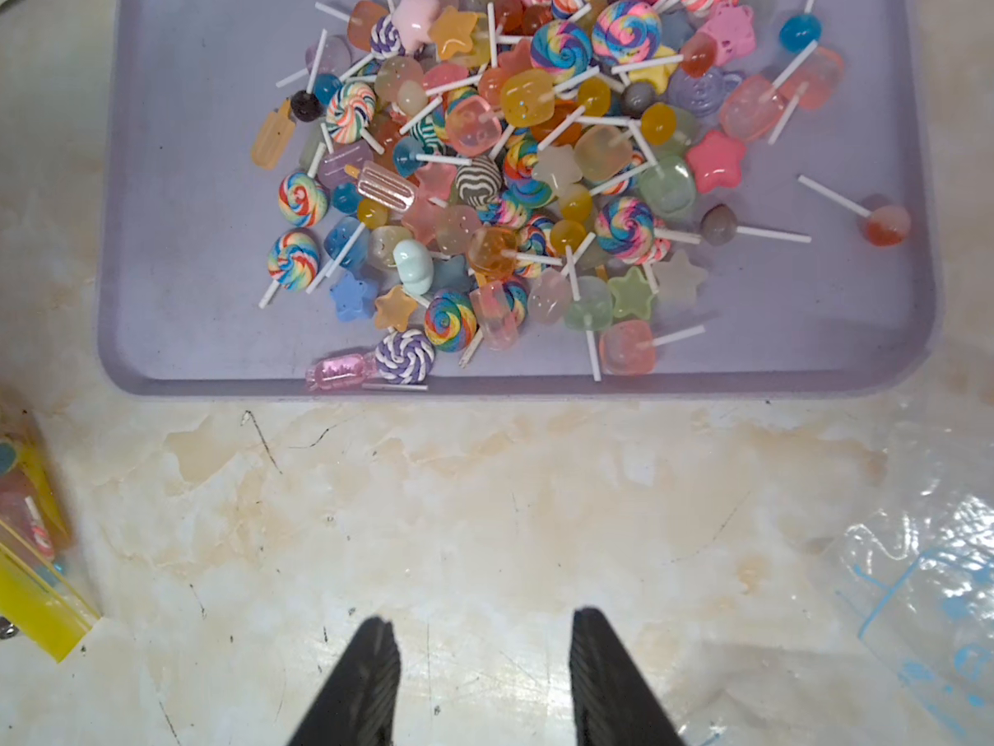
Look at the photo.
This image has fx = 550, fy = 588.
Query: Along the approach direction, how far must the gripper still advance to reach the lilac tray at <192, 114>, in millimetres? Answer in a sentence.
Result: The lilac tray at <192, 114> lies ahead of the gripper tips, along the gripper axis, by 263 mm.
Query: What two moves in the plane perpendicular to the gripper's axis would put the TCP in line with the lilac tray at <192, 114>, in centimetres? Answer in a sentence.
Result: In the gripper frame, pointing the fingers straight at the lilac tray at <192, 114> calls for a shift of 16.5 cm left and 5.3 cm up.
